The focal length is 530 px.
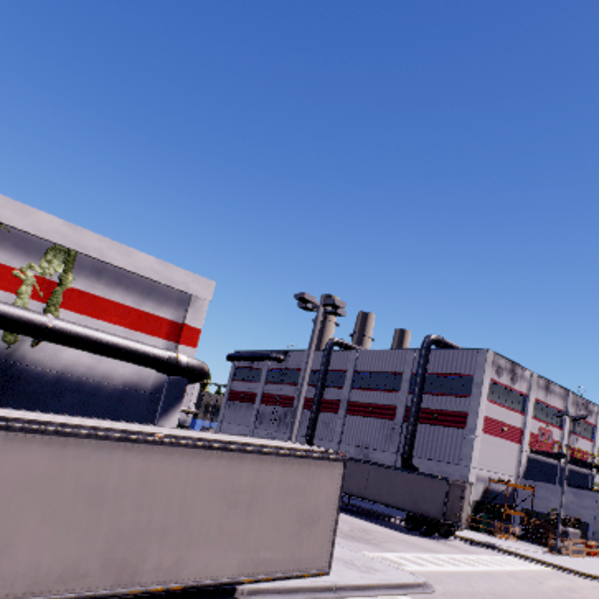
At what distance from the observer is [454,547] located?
1199 inches

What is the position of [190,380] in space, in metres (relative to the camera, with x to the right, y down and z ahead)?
(-5.16, 4.10, 26.14)

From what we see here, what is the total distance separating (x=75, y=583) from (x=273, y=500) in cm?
396

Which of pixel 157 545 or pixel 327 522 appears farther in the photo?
pixel 327 522

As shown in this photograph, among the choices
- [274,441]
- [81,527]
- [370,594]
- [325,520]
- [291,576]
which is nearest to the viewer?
[81,527]

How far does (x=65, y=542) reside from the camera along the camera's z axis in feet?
28.6

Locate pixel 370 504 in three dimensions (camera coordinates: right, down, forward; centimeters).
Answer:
(656, 1883, 4607)

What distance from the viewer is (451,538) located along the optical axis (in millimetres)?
34139

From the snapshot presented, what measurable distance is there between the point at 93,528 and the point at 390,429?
4249cm

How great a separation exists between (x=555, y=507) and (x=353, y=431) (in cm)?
1996

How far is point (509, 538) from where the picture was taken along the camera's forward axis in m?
36.6

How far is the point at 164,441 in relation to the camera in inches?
388

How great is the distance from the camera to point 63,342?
21581 millimetres

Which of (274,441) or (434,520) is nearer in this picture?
(274,441)

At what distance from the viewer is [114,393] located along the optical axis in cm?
2379

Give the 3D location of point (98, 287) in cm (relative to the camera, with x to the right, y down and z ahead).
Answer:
(-846, -30, 2386)

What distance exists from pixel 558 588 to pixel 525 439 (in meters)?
24.7

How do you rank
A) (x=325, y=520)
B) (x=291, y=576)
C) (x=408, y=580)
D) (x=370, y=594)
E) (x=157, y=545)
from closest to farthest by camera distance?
(x=157, y=545), (x=291, y=576), (x=325, y=520), (x=370, y=594), (x=408, y=580)

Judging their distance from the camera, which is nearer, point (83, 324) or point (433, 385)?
point (83, 324)

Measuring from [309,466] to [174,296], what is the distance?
1578cm

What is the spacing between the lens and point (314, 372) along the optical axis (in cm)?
6075

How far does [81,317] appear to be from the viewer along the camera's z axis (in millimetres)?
23323

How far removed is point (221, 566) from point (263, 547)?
984mm
